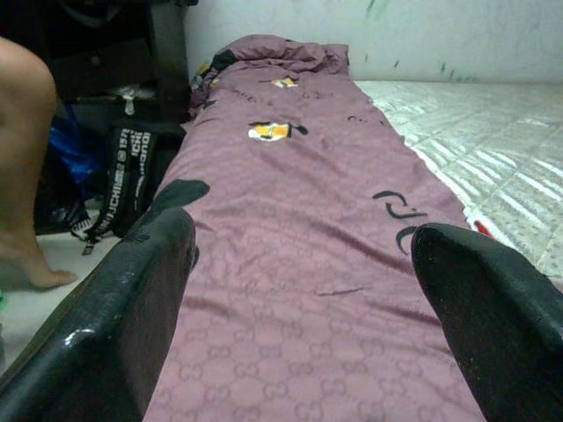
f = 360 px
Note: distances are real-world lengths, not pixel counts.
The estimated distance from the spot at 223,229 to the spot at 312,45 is 1080 millimetres.
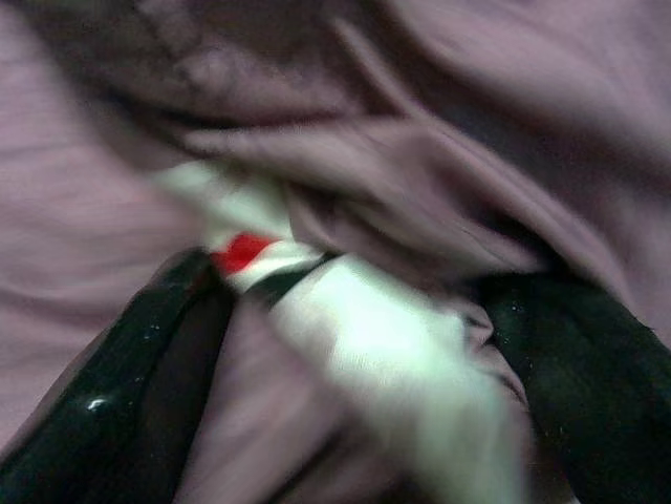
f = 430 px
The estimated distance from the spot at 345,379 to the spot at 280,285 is 22 millimetres.
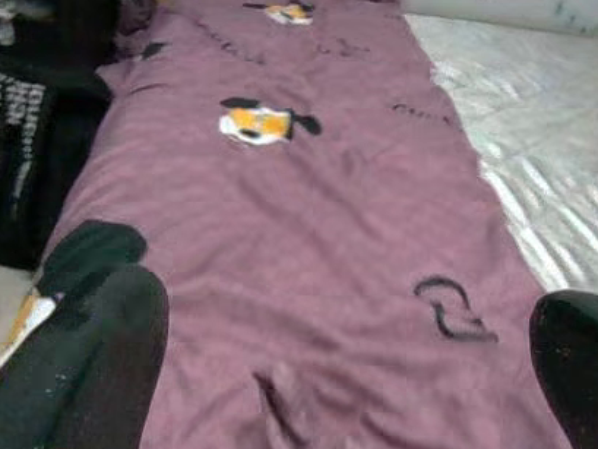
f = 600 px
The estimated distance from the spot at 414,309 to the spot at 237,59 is 559 millimetres.
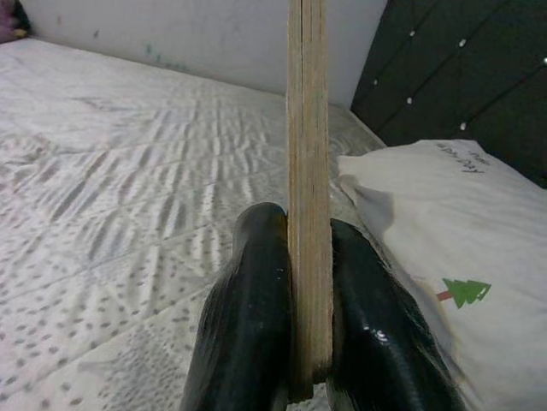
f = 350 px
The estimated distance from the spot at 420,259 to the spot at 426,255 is 10 millimetres.
